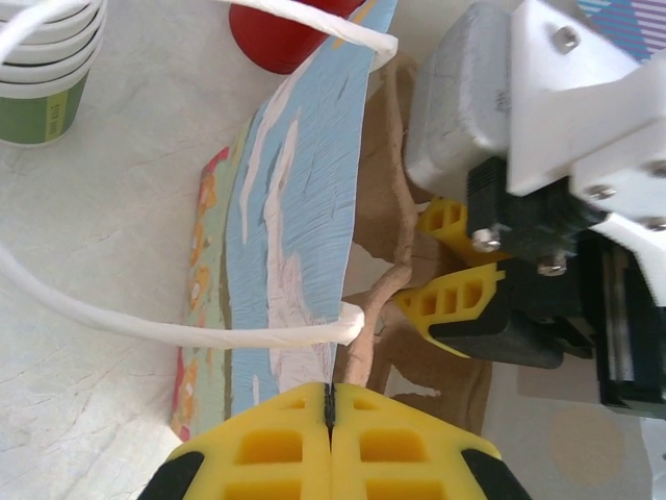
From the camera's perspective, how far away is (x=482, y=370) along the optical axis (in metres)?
0.182

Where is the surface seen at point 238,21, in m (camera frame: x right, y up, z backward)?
(-0.082, 0.214, -0.378)

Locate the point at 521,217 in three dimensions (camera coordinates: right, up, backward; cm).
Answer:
(3.7, 0.6, -7.7)

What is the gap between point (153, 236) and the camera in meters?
0.322

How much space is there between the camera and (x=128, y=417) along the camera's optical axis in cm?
29.1

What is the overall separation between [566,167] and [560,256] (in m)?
0.025

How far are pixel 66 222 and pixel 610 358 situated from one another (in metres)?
0.325

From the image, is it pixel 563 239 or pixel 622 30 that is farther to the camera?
pixel 622 30

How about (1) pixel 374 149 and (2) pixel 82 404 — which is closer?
(1) pixel 374 149

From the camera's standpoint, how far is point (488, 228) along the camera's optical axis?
0.260 feet

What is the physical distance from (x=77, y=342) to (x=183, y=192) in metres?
0.138

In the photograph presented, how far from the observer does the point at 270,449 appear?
7.0 centimetres

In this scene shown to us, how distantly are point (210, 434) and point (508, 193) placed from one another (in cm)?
6.9

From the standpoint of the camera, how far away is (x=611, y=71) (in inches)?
3.61

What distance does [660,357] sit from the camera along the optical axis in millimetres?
99

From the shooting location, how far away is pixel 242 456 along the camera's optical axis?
6.7 centimetres

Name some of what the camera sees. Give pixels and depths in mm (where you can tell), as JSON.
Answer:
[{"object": "red mug", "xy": [286, 36], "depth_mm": 365}, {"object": "bag", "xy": [302, 198]}]

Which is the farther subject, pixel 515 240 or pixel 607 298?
pixel 607 298
